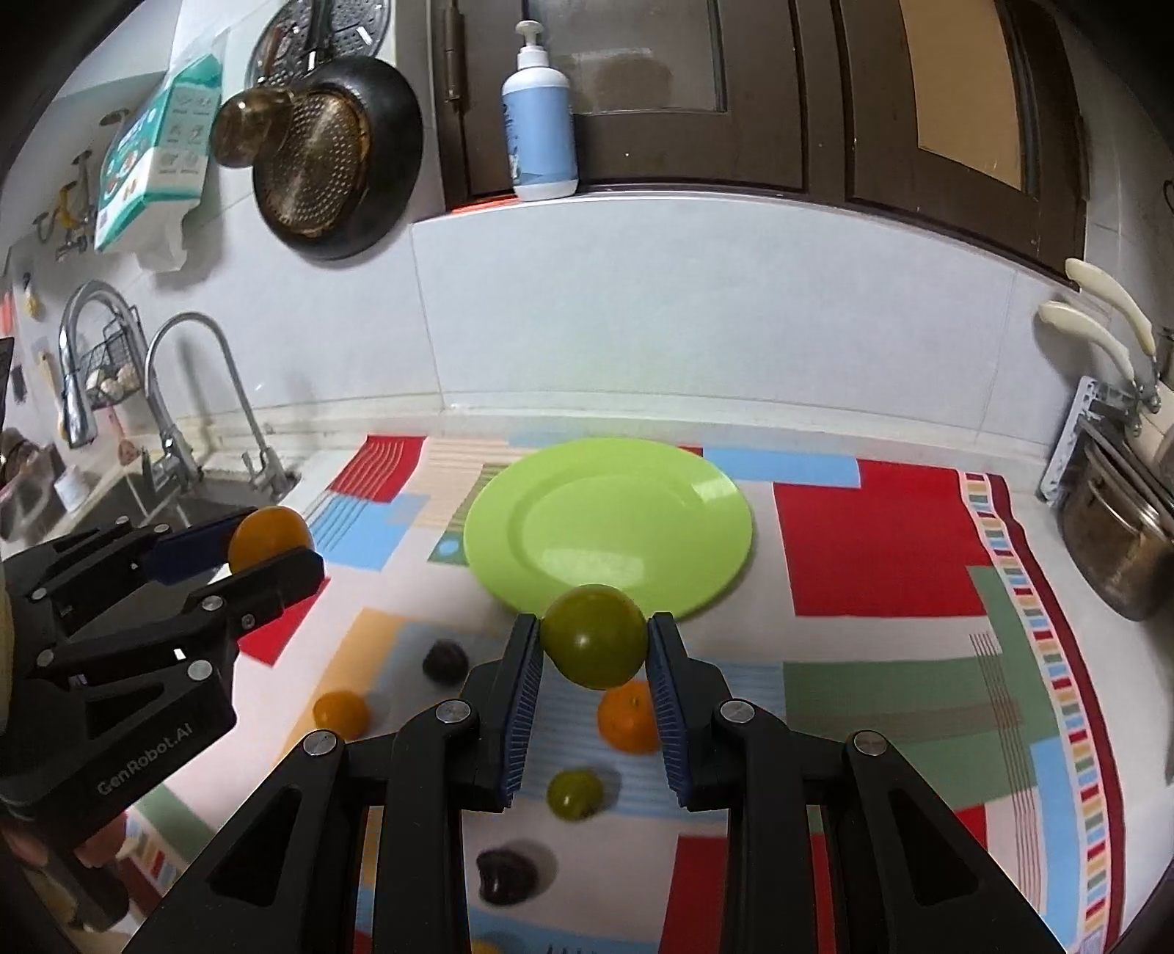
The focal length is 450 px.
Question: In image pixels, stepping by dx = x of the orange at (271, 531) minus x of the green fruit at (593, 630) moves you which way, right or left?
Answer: Left.

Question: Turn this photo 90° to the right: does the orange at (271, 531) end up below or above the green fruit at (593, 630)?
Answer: Above.

